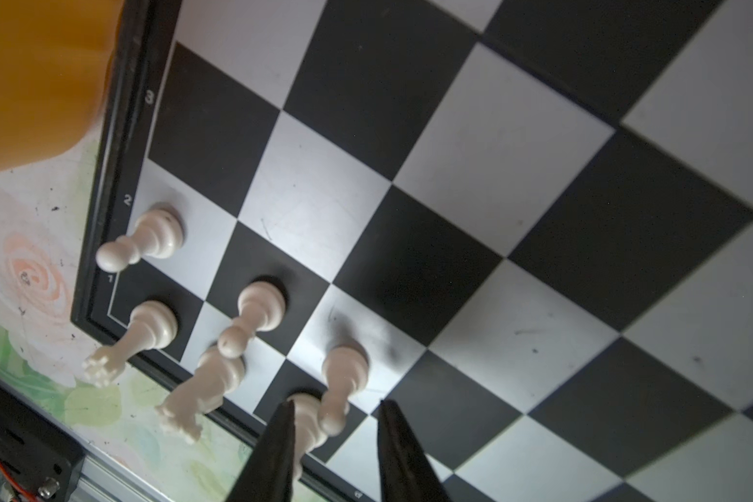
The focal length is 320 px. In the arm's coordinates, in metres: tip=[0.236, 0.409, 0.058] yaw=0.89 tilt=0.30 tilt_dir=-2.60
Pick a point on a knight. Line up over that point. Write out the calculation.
Knight: pixel (207, 388)
Going straight down, the gripper lands at: (331, 419)
Error right in the picture ~ -0.045 m
Error up in the picture ~ -0.006 m (measured in the arm's xy plane; from this camera angle, the point appears above the landing spot)
Picture right, in the arm's axes = (cos(yaw), sin(yaw)) = (cos(0.89), sin(0.89)) = (0.629, 0.777)
Picture up, in the arm's axes = (-sin(yaw), cos(yaw)) = (-0.777, 0.629)
Move = error right * picture right + error up * picture up = -0.045 * (0.629, 0.777) + (-0.006) * (-0.777, 0.629) = (-0.024, -0.039) m
New position = tip + move = (0.236, 0.409) + (-0.024, -0.039) = (0.212, 0.370) m
Distance to move = sqrt((-0.024)**2 + (-0.039)**2) = 0.046 m
Lined up to begin with (within 0.02 m)? 0.046 >= 0.02, so no
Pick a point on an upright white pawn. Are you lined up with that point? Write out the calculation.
Upright white pawn: pixel (345, 374)
Going straight down, the gripper lands at: (331, 419)
Error right in the picture ~ 0.001 m
Error up in the picture ~ 0.003 m
Picture right, in the arm's axes = (cos(yaw), sin(yaw)) = (cos(0.89), sin(0.89)) = (0.629, 0.777)
Picture up, in the arm's axes = (-sin(yaw), cos(yaw)) = (-0.777, 0.629)
Move = error right * picture right + error up * picture up = 0.001 * (0.629, 0.777) + 0.003 * (-0.777, 0.629) = (-0.002, 0.003) m
New position = tip + move = (0.236, 0.409) + (-0.002, 0.003) = (0.234, 0.412) m
Distance to move = sqrt((-0.002)**2 + 0.003**2) = 0.004 m
Lined up (within 0.02 m)? 0.004 < 0.02, so yes
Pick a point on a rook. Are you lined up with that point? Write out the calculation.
Rook: pixel (141, 332)
Going straight down, the gripper lands at: (331, 419)
Error right in the picture ~ -0.074 m
Error up in the picture ~ 0.007 m
Picture right, in the arm's axes = (cos(yaw), sin(yaw)) = (cos(0.89), sin(0.89)) = (0.629, 0.777)
Picture up, in the arm's axes = (-sin(yaw), cos(yaw)) = (-0.777, 0.629)
Move = error right * picture right + error up * picture up = -0.074 * (0.629, 0.777) + 0.007 * (-0.777, 0.629) = (-0.052, -0.053) m
New position = tip + move = (0.236, 0.409) + (-0.052, -0.053) = (0.184, 0.356) m
Distance to move = sqrt((-0.052)**2 + (-0.053)**2) = 0.074 m
Lined up (within 0.02 m)? 0.074 >= 0.02, so no
